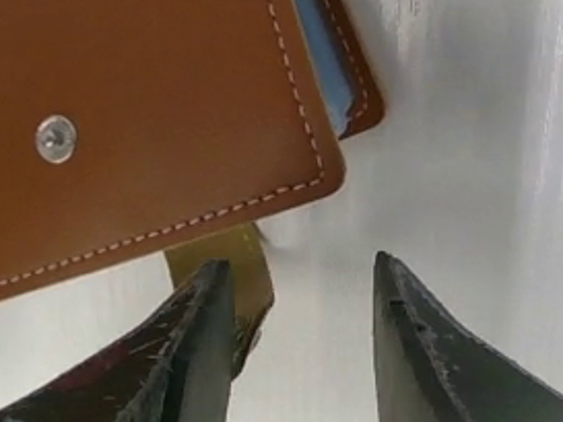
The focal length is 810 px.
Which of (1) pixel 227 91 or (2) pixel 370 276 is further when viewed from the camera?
(2) pixel 370 276

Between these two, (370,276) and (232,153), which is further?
(370,276)

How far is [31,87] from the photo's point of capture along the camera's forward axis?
15.9 centimetres

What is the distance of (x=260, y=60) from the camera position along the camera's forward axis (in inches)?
5.58

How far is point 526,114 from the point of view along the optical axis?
0.506ft

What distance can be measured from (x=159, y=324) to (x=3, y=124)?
72 millimetres

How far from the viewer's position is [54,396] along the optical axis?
0.285 ft

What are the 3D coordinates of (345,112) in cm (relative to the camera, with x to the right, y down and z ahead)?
(1.3, -2.0, 15.9)

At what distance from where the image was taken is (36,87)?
15.8 cm

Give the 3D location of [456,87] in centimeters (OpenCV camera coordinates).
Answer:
(3.5, -2.5, 15.7)

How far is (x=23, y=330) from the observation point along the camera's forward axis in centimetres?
21.5

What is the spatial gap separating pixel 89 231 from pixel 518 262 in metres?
0.086

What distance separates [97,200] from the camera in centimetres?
15.5

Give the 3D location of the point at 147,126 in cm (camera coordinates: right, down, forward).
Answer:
(-2.5, -1.6, 15.0)

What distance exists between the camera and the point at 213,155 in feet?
0.478

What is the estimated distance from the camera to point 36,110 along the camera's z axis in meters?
0.159

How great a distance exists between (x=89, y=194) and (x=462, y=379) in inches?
3.52
